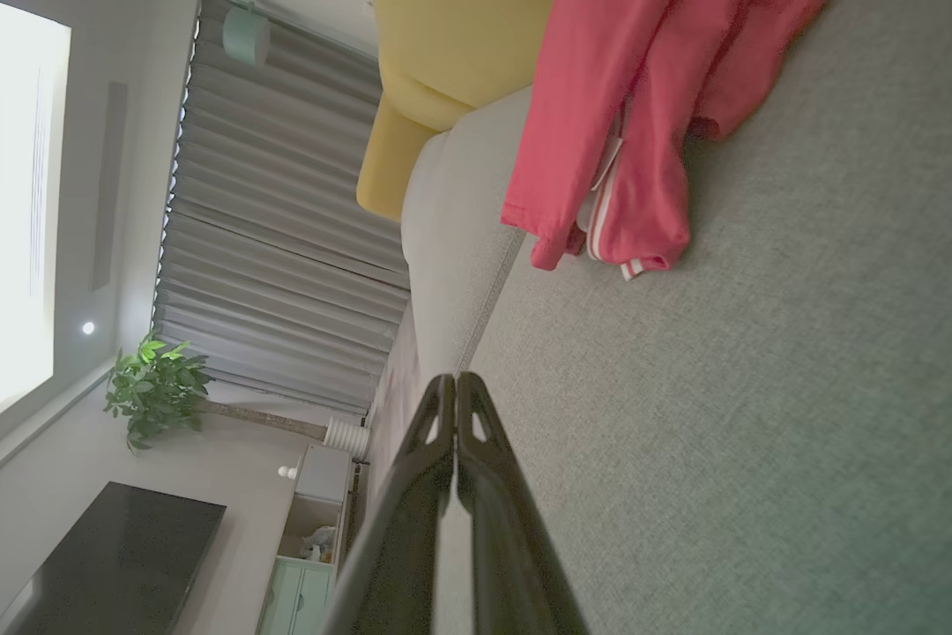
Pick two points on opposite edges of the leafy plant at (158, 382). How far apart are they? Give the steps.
Physical size: about 75.0 cm
Opposite edges: (142, 449), (168, 346)
Size in the image = sqrt((168 - 142)^2 + (449 - 346)^2) = 106 px
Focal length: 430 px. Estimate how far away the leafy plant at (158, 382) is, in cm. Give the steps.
Depth = focal length * physical size / size in the image = 430 * 75.0 / 106 = 304.2 cm
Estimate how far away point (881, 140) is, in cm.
12.3
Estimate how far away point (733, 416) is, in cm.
14.4
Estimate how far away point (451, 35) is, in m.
0.74
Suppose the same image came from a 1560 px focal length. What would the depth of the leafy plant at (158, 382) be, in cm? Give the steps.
Depth = focal length * physical size / size in the image = 1560 * 75.0 / 106 = 1103.8 cm
